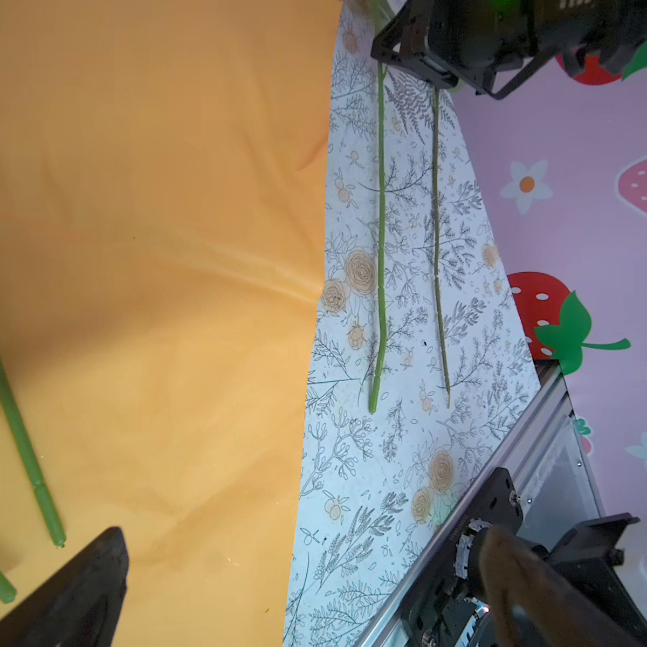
side offset from the fingertips to the crinkled orange wrapping paper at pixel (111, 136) (inches; use signs: + is right) = -4.5
Tool tip up/down in camera frame to the crinkled orange wrapping paper = up
remaining fingertip advance to the crinkled orange wrapping paper (inches) = 7.3
